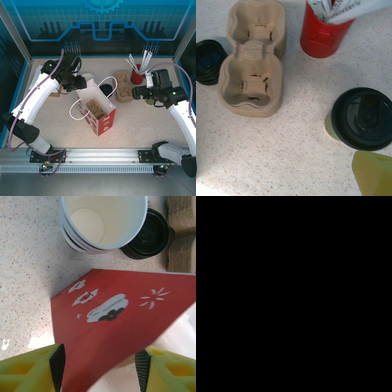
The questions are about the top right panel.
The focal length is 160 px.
Would moving the gripper 3 inches in its pointing direction leave it still before the takeout coffee at (365, 118)?
Yes
left/right distance from the fingertips to the takeout coffee at (365, 118)
Roughly is fine.
Right 5 inches
